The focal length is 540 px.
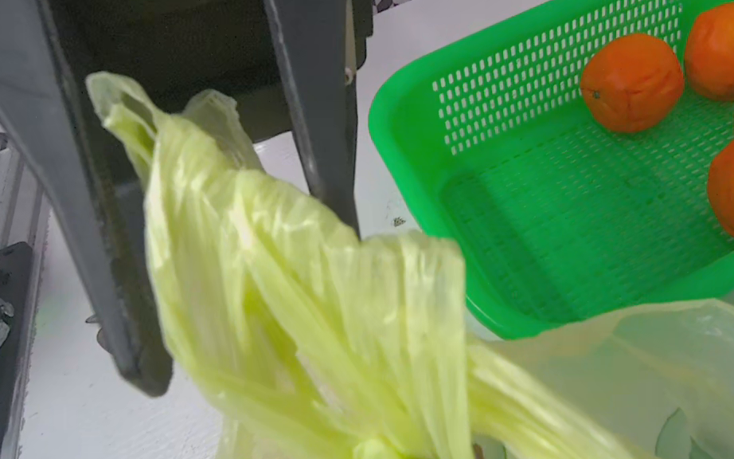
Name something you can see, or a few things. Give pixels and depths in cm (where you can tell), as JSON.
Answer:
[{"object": "green basket", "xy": [412, 108], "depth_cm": 44.2}, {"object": "twisted knot", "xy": [361, 421]}]

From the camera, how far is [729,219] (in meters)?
0.366

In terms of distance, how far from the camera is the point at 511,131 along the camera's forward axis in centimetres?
49.1

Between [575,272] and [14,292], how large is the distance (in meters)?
0.488

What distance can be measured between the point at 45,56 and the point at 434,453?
0.318 ft

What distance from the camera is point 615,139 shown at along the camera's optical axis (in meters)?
0.475

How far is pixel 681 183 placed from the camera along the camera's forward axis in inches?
16.98

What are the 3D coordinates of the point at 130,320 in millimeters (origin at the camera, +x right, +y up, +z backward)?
(-43, -15, -100)

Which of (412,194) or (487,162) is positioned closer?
(412,194)

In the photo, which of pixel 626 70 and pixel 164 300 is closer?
pixel 164 300

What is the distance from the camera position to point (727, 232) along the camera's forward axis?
1.285ft

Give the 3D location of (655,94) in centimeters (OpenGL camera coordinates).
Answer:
(23.6, 10.4, -42.9)

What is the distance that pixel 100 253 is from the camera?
0.098 meters

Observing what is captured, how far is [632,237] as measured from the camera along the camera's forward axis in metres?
0.411

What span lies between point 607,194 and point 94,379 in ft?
1.433

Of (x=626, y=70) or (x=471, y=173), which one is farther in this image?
(x=471, y=173)

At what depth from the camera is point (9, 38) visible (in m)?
0.100

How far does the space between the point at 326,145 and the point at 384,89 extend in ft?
1.135
